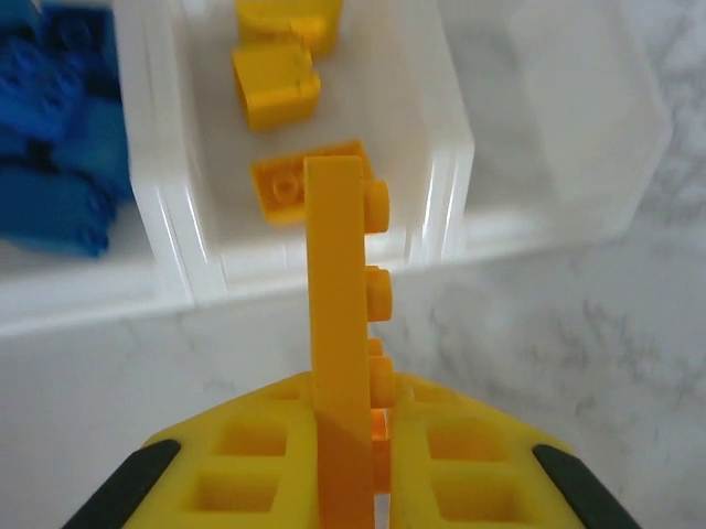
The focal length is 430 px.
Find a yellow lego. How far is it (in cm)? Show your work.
Position in the image: (307, 22)
Edge pixels: (238, 28), (337, 28)
Size in pixels = 337 - 238 = 99 px
True size: about 5.8 cm
Depth = focal length * true size / size in pixels = 430 * 5.8 / 99 = 25.2 cm
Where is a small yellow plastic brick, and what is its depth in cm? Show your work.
Position in the image: (278, 85)
Edge pixels: (237, 92), (314, 72)
Size in pixels = sqrt((314 - 237)^2 + (92 - 72)^2) = 80 px
True size: about 4.3 cm
Depth = focal length * true size / size in pixels = 430 * 4.3 / 80 = 23.1 cm
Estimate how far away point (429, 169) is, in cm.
19.1
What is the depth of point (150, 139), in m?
0.167
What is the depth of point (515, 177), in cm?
28.1
